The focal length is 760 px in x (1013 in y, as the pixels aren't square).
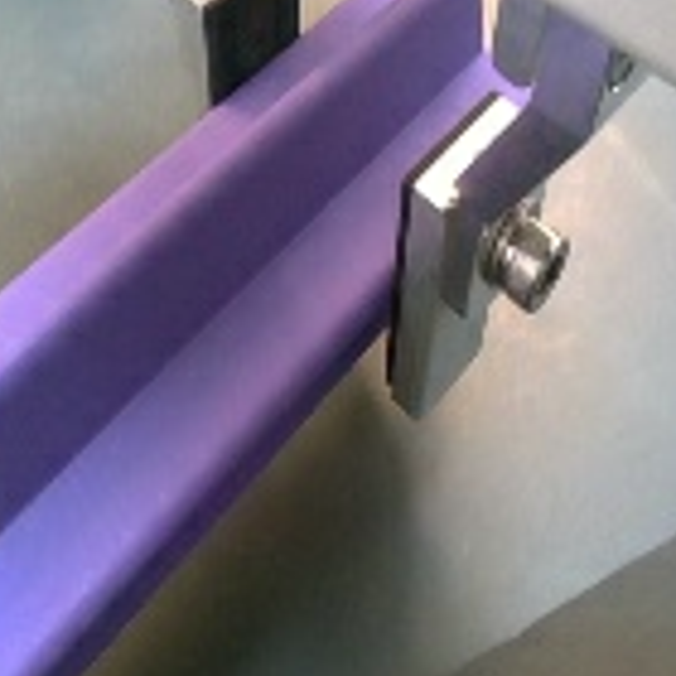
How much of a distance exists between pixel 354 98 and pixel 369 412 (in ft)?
0.167

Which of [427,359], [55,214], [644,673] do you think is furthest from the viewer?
[55,214]

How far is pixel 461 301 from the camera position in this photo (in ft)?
0.410

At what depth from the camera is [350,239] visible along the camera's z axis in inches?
5.68

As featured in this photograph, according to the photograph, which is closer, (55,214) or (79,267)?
(79,267)

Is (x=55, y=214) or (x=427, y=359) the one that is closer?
(x=427, y=359)

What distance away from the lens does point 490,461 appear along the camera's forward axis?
0.534 ft

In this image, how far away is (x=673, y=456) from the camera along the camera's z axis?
0.541ft

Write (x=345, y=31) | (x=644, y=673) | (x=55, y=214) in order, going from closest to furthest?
(x=644, y=673), (x=345, y=31), (x=55, y=214)

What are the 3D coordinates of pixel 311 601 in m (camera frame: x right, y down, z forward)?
(-0.005, 0.039, 0.146)

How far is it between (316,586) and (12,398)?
0.066 m

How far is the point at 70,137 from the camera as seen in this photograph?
21.2 centimetres

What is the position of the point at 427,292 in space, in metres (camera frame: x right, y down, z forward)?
(0.015, -0.005, 0.126)

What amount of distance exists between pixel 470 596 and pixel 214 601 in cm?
5.0

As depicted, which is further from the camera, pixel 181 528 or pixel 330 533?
pixel 330 533

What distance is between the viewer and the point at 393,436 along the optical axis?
16.5cm

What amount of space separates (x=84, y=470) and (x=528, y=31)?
89mm

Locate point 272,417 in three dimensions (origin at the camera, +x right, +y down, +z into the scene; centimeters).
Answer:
(-1.1, 1.0, 12.6)

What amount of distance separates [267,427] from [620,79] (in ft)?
0.218

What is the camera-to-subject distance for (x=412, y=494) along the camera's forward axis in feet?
0.519

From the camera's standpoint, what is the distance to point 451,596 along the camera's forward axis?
0.147 metres

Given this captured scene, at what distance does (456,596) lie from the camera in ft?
0.483

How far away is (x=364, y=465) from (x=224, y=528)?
0.103 ft
